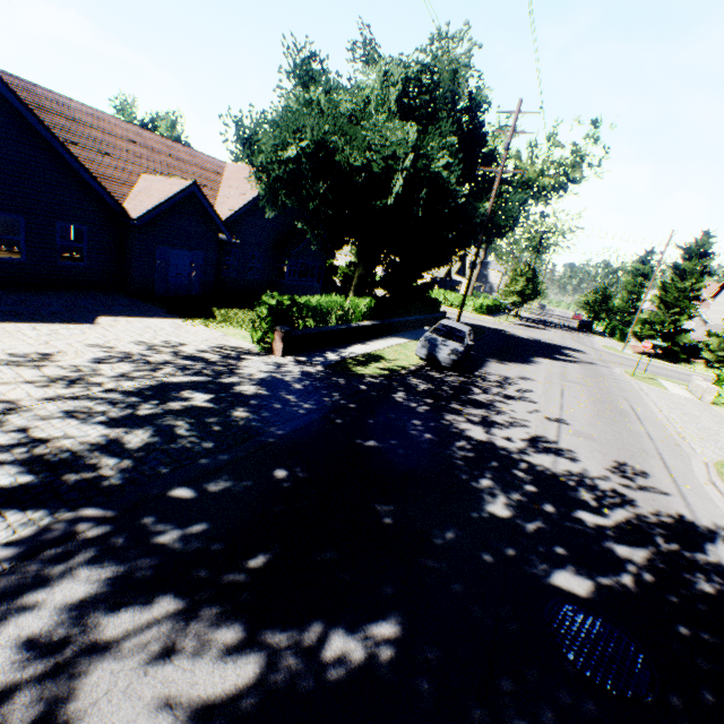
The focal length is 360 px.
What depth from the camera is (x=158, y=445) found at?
5.98 metres

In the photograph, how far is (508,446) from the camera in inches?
352

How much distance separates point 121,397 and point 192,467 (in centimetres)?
289

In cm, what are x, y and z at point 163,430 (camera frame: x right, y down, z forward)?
(-350, 121, 639)

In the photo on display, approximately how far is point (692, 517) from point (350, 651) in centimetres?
805

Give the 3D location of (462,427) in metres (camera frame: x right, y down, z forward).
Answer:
(2.63, 1.71, 9.50)

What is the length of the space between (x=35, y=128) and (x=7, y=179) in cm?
198

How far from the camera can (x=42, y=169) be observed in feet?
42.8

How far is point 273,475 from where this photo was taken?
5.91 metres

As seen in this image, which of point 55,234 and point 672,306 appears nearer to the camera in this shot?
point 55,234

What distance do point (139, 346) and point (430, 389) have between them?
882 cm

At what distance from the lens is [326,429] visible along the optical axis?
779 cm

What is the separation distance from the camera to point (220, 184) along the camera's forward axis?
22594 millimetres

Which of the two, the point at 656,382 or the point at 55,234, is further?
the point at 656,382

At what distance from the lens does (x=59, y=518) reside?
4.28 metres

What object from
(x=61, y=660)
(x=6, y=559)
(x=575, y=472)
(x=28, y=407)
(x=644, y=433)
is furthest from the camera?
(x=644, y=433)

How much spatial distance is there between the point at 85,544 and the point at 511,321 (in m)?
44.4

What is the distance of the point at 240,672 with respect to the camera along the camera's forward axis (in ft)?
10.4

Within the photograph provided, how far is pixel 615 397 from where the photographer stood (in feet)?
54.1

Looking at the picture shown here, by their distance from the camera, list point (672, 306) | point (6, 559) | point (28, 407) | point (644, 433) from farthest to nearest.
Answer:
point (672, 306)
point (644, 433)
point (28, 407)
point (6, 559)

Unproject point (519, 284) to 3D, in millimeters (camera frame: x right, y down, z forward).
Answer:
(17151, -8422, 39344)

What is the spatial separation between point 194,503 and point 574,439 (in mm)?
9975

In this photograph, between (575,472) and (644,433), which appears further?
(644,433)
